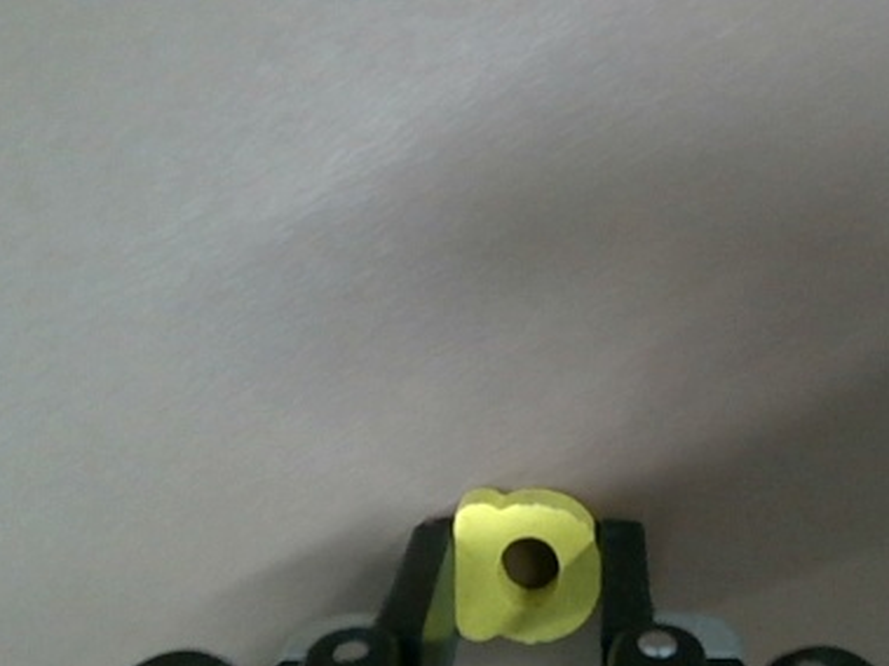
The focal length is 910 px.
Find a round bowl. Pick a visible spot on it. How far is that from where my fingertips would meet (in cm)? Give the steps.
Where the fingertips would meet: pixel (524, 576), depth ~ 16.4 cm
Round bowl: pixel (521, 566), depth ~ 15.6 cm
Ahead = object depth - fingertip depth = 15.6 - 16.4 = -0.8 cm
Right of the fingertips ~ 0.0 cm
Down from the fingertips ~ -0.5 cm
Distance = sqrt(ahead**2 + right**2 + down**2) = sqrt((-0.8)**2 + 0.0**2 + (-0.5)**2) = 0.9 cm
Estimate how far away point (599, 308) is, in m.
0.155
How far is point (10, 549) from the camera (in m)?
0.160
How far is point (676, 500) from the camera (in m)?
0.157
